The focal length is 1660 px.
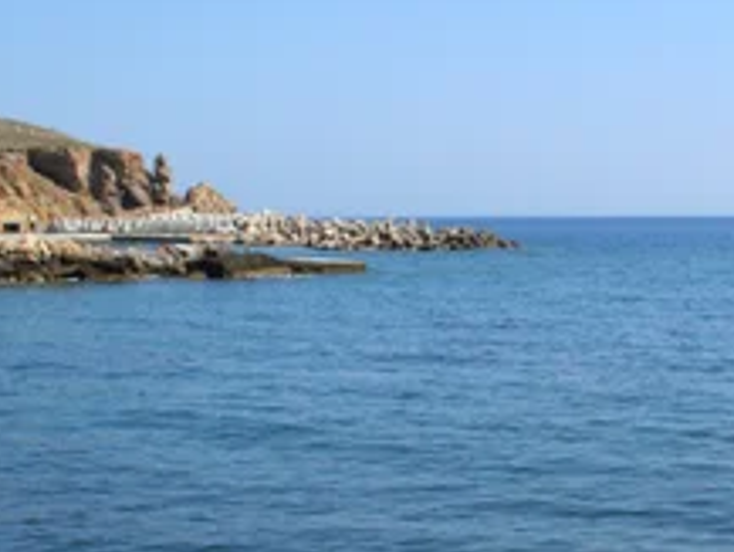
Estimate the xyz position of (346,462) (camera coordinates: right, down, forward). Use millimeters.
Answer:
(-249, 2434, 21997)

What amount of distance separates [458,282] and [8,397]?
50.6 m

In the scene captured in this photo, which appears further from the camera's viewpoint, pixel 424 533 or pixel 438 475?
pixel 438 475

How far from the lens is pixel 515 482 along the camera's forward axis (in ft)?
64.5

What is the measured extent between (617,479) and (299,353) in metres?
22.1

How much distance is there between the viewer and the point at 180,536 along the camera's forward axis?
16089 mm

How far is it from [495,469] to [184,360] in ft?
62.8

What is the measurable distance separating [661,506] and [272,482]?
4955 millimetres

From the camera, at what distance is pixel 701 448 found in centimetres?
2239

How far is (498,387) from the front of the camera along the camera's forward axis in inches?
1280

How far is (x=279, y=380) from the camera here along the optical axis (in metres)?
34.3

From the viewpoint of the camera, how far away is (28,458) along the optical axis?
896 inches

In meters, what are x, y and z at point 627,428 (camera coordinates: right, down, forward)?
(3.96, 2.33, 25.15)

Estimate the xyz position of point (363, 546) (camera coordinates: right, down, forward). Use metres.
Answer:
(-0.02, 2.48, 15.39)

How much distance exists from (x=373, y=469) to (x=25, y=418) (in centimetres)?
853

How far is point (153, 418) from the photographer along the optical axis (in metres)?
27.8

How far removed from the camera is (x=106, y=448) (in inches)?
939

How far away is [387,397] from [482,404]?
82.8 inches

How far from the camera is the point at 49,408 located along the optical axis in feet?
95.1
